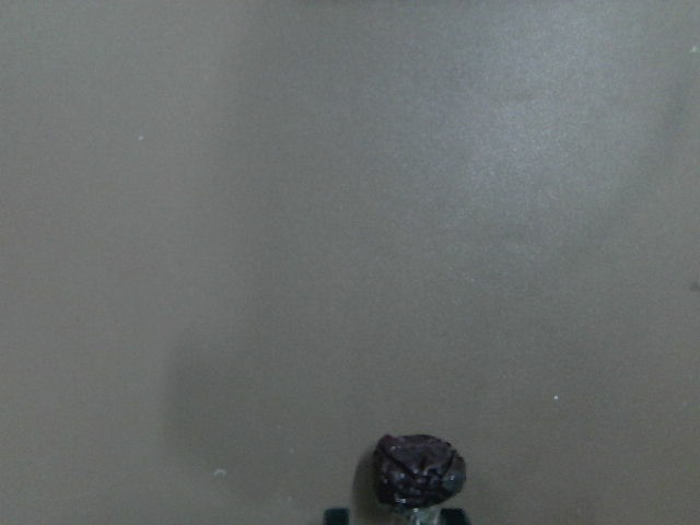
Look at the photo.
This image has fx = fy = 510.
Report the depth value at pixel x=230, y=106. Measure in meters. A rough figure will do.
It's about 0.19 m away.
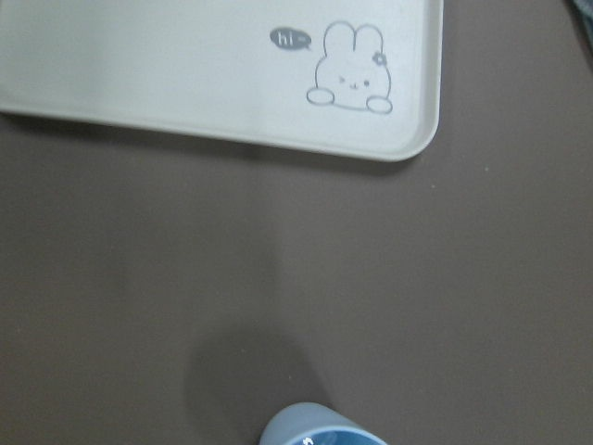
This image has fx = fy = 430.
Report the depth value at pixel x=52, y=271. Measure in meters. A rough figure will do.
It's about 0.29 m away.
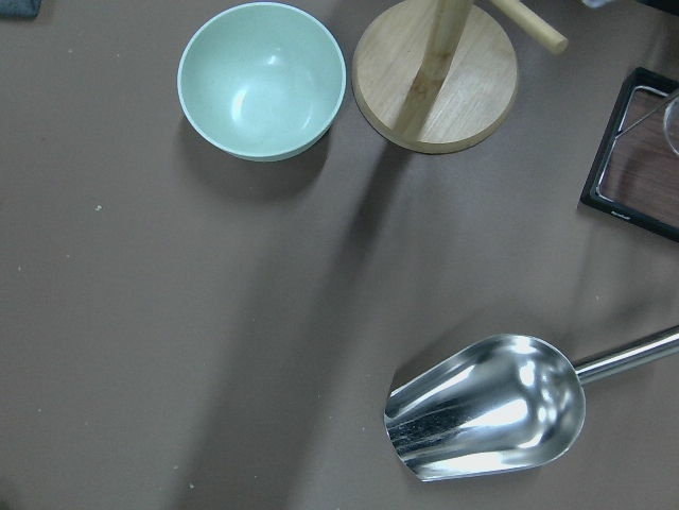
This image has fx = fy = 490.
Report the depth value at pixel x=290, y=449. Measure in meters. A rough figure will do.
It's about 0.40 m away.
